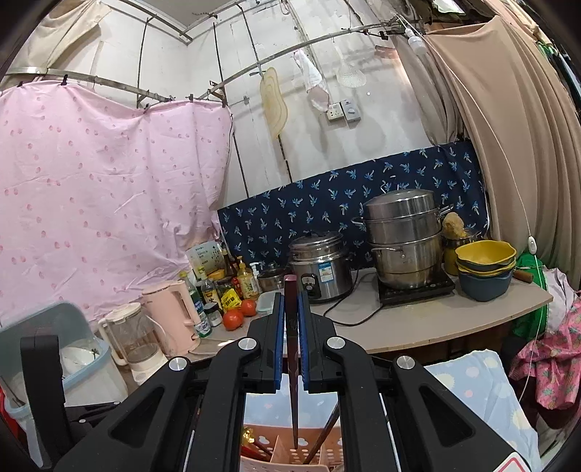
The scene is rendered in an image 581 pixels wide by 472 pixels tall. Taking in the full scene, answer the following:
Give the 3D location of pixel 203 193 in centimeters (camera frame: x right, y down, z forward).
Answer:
(-47.0, -26.8, 111.4)

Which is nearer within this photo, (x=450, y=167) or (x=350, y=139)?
(x=450, y=167)

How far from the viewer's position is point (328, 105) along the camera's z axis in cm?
86.0

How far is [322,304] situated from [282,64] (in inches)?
54.35

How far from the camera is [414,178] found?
916mm

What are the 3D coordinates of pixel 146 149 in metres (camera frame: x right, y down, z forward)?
(-0.700, -0.457, 0.844)

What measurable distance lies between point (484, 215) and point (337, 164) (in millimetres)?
795

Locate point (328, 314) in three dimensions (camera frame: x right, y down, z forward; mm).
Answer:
(131, 255, 787)

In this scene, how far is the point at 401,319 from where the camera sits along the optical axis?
0.61m

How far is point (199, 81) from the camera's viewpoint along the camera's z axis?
1236mm

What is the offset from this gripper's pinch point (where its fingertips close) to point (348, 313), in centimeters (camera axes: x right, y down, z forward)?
(19.9, 20.8, 62.4)

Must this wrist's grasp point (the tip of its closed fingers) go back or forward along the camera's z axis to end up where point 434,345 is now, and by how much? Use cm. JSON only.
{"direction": "forward", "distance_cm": 41.3}

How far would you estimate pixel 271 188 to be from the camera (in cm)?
126.6

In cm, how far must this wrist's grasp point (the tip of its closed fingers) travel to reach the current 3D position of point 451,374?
49.5

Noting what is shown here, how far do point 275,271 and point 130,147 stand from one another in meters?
0.94

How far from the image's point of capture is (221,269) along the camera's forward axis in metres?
1.23

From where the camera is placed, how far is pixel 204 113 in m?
1.06

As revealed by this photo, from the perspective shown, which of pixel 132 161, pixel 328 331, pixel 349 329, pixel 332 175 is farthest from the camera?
pixel 332 175

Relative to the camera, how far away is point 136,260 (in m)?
0.73

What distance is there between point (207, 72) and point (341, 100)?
1.02 metres

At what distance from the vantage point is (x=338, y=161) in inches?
44.16

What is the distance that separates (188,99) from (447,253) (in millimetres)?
1486

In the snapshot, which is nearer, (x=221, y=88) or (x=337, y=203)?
(x=337, y=203)

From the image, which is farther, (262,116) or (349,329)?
(262,116)

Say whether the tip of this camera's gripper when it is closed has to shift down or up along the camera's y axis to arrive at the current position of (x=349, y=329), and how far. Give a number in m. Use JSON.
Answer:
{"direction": "down", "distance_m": 0.229}

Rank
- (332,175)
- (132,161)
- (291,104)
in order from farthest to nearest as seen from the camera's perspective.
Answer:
(291,104), (332,175), (132,161)

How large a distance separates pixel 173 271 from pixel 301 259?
0.60 m
